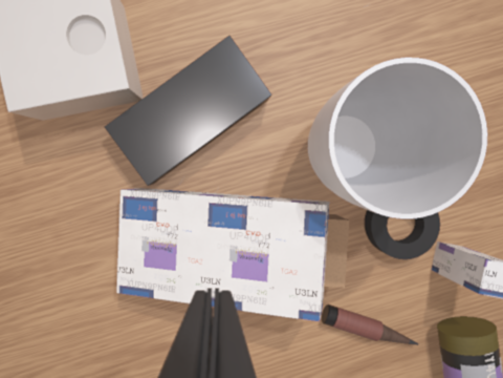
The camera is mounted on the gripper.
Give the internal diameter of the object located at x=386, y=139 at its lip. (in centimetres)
9 cm.
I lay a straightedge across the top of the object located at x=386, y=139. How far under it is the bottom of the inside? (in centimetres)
13 cm.
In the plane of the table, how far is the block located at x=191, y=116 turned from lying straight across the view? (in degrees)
36°.
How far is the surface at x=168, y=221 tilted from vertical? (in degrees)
73°.
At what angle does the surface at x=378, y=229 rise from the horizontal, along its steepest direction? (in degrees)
0°.
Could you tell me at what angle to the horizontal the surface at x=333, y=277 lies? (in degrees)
0°.
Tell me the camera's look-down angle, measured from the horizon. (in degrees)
85°.
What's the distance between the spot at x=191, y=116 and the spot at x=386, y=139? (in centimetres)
16 cm.
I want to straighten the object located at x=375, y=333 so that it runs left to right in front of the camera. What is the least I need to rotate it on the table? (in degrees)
19°.
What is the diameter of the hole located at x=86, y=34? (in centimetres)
3 cm.
